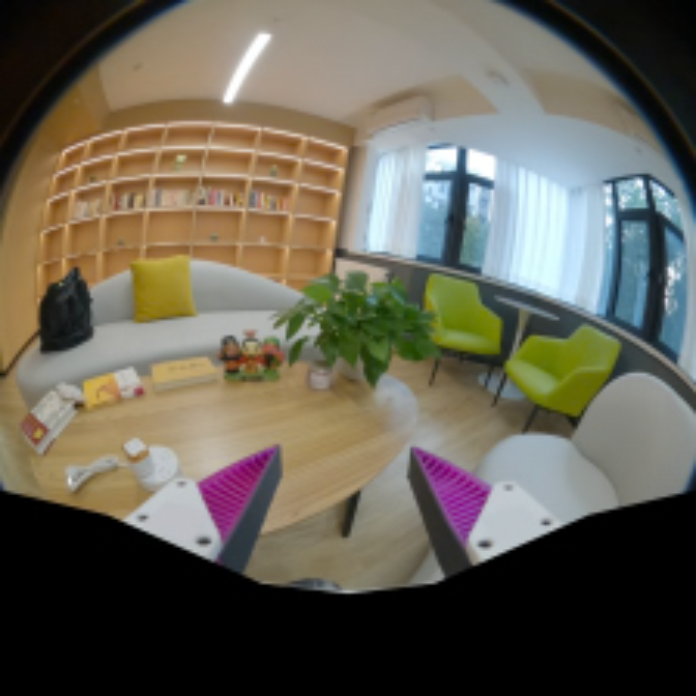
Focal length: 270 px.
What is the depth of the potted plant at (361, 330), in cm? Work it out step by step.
Real span ≈ 27.2 cm
Edge pixels: (330, 362), (402, 290)
Span in the image = √((402 - 330)² + (362 - 290)²) = 102 px
Depth = focal length × real span / span in the image = 270 × 27.2 / 102 = 72.0 cm
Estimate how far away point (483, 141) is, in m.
1.842
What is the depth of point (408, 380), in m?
2.053
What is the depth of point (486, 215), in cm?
257.0
